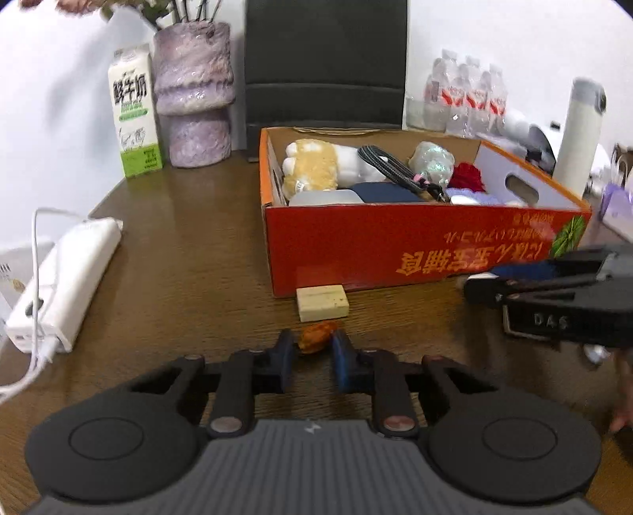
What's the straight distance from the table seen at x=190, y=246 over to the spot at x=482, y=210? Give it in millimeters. 239 mm
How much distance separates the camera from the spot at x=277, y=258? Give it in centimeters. 17.6 cm
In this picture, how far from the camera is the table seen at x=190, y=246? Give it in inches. 9.8 in
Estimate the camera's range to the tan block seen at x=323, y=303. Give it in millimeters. 181 mm
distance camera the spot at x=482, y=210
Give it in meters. 0.173 m
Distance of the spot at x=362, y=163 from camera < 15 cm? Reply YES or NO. NO
